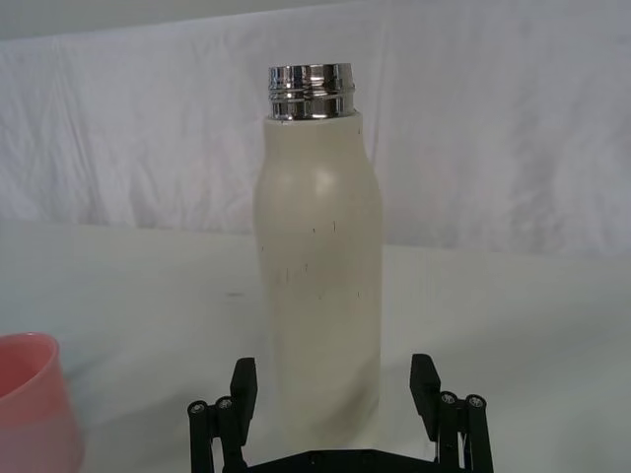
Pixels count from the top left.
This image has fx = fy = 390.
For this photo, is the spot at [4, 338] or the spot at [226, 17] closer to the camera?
I'd say the spot at [4, 338].
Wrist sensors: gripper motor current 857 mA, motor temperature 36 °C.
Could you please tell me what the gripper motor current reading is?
The gripper motor current reads 857 mA.
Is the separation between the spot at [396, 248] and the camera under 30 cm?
No
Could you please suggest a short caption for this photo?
Cream bottle standing before a robotic gripper
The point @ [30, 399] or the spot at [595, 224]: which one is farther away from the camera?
The spot at [595, 224] is the farther one.
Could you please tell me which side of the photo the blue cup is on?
The cup is on the left side, but it is pink rather than blue.
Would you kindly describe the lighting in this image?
Soft and slightly dim
